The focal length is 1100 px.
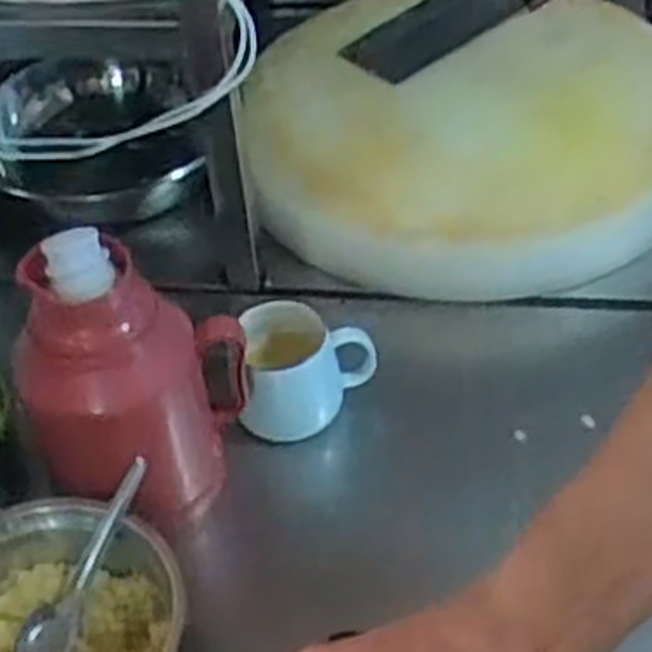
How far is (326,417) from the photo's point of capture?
0.911m

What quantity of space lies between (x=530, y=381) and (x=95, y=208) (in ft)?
1.459

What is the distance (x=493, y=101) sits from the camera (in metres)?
1.116

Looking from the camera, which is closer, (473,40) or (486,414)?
(486,414)

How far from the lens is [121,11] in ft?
2.934

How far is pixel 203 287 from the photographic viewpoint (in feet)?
3.363

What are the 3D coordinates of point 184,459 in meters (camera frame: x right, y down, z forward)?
(-0.112, 0.105, 0.855)

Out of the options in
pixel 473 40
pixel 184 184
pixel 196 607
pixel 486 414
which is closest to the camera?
pixel 196 607

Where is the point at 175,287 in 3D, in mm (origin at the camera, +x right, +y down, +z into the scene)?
(-138, -35, 1009)

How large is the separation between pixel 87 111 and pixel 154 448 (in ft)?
1.817

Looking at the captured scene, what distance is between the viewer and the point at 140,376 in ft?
2.465

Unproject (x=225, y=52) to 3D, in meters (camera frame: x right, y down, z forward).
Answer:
(-0.086, -0.232, 0.947)

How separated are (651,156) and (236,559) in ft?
1.796

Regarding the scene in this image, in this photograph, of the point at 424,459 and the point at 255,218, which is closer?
the point at 424,459

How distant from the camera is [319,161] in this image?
3.526ft

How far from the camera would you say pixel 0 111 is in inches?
45.52

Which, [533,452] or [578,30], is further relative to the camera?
[578,30]

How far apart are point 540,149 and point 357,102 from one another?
0.203 metres

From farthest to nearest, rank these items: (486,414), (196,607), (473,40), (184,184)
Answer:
(473,40) > (184,184) > (486,414) > (196,607)

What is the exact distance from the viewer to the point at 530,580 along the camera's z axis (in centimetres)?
42.9

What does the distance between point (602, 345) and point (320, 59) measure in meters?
0.463

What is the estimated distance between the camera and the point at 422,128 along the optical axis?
3.583 feet

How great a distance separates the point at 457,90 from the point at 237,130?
0.750 ft
